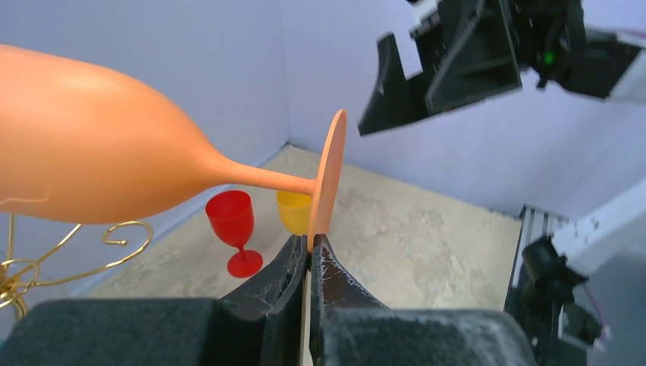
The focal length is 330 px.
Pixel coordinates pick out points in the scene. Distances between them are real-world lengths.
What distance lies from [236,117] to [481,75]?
2.412 ft

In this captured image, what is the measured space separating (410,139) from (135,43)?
0.668 metres

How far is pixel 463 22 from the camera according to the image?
0.252 metres

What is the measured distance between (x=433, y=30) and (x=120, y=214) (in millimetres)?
307

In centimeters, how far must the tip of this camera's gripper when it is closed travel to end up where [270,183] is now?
3.2

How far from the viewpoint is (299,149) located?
3.525 feet

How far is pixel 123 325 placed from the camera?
0.103 feet

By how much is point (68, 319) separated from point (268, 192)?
2.846ft

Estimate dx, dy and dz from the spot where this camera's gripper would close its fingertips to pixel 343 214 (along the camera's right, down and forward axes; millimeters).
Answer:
(48, 46, 671)

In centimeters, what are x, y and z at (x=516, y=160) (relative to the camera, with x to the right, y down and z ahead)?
(45.0, -6.1, 77.7)

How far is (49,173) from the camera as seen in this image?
126mm

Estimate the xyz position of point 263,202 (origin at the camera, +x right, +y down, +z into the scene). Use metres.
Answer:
(-0.169, 0.042, 0.857)

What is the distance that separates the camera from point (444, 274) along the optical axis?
672 millimetres

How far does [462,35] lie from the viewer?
0.244m

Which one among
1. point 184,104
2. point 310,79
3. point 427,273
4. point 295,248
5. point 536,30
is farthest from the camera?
point 310,79

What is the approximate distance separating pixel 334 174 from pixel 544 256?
518 mm

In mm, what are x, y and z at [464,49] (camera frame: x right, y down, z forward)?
(102, -102, 242)

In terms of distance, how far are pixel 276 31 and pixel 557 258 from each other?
2.775 feet

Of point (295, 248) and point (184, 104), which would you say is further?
point (184, 104)

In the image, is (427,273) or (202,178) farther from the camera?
(427,273)

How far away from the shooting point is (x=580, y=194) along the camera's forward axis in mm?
739

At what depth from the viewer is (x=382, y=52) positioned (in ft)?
1.151

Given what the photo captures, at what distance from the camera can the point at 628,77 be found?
323 mm

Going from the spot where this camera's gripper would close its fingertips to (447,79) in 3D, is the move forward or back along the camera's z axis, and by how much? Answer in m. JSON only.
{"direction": "forward", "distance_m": 0.090}

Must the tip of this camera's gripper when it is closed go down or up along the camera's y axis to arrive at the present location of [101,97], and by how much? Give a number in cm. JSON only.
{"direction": "up", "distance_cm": 6.1}

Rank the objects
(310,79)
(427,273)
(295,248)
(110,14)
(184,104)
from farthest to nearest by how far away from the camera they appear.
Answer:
(310,79), (184,104), (427,273), (110,14), (295,248)
